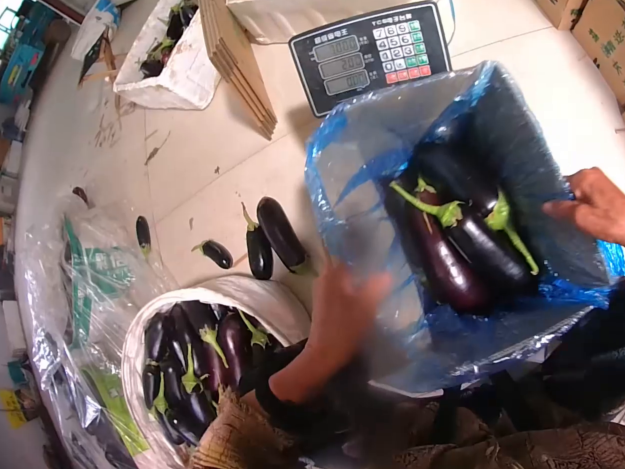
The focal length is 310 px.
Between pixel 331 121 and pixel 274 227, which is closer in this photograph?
pixel 331 121

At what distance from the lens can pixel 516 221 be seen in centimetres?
33.4

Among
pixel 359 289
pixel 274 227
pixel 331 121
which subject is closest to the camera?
pixel 359 289

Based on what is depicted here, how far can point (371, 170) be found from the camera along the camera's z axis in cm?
39.0

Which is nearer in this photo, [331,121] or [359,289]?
[359,289]

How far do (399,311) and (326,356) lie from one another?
4.05 inches

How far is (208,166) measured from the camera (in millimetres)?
995

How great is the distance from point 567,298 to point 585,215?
10.7 cm

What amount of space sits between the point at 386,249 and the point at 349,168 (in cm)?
10.6

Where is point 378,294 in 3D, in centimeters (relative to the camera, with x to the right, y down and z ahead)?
(6.8, 6.3, 31.4)

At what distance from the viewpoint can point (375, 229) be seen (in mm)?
345

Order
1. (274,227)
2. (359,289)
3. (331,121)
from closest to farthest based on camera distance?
(359,289)
(331,121)
(274,227)

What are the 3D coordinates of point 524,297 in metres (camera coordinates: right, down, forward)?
(0.257, 0.082, 0.307)

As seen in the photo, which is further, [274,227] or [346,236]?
[274,227]

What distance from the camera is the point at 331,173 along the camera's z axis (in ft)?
1.077

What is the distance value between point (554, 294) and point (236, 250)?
0.807 m

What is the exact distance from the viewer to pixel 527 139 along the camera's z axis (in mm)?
262

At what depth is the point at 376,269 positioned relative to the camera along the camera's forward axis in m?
0.325

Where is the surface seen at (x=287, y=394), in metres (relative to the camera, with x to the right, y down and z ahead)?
(-0.031, 0.153, 0.269)

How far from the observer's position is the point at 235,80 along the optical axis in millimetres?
618

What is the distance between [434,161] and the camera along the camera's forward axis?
16.67 inches

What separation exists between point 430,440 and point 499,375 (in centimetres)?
18.1

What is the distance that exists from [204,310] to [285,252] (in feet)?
0.850
